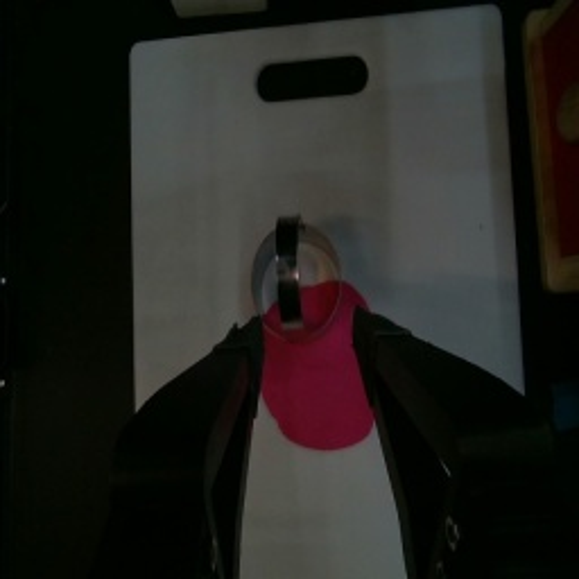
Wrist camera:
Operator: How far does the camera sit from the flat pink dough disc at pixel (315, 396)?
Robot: Estimated at 24.1 centimetres.
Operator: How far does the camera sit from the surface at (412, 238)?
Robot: Estimated at 24.6 centimetres.
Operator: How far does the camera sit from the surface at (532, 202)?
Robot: Estimated at 24.2 centimetres.
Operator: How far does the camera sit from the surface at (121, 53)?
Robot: Estimated at 26.7 centimetres.
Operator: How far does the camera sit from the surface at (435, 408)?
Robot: Estimated at 7.8 centimetres.
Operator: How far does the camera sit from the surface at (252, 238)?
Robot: Estimated at 25.4 centimetres.
